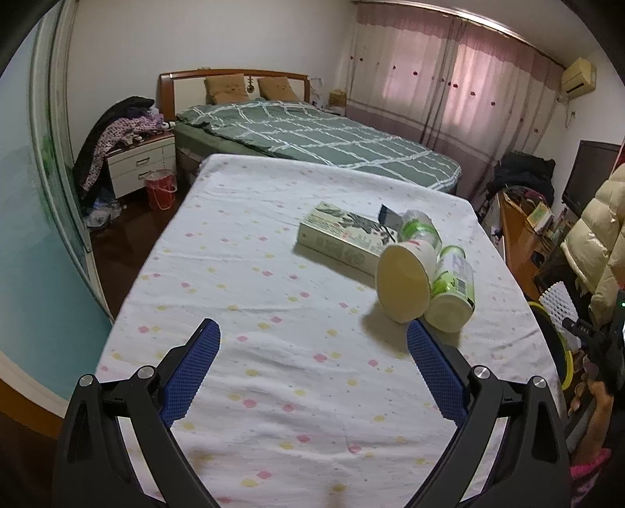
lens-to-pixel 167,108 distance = 1.526 m
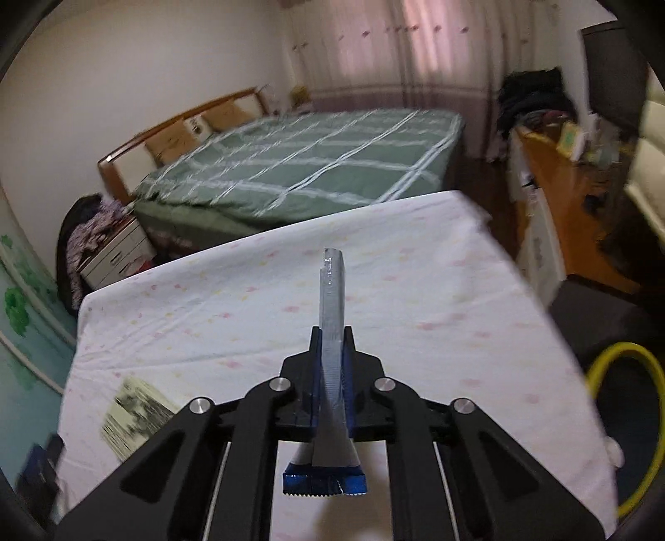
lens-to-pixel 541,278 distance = 0.542 m
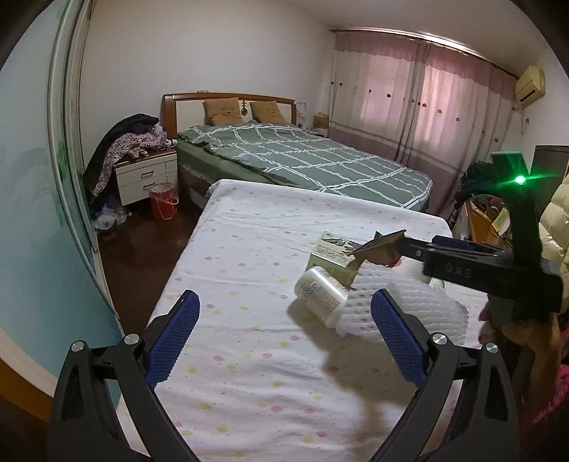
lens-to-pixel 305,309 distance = 0.258 m
